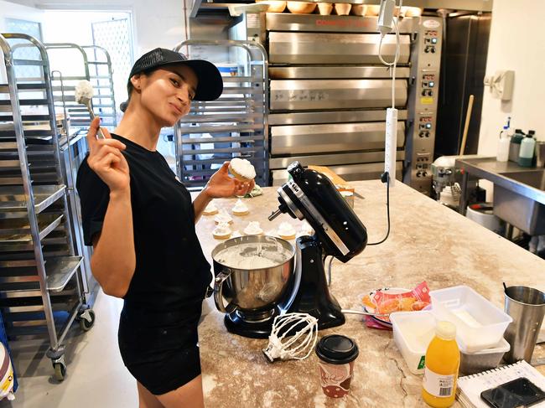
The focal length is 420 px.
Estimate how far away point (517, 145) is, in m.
3.295
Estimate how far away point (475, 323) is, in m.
1.084
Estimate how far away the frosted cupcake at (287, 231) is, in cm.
190.4
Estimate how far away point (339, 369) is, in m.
0.937
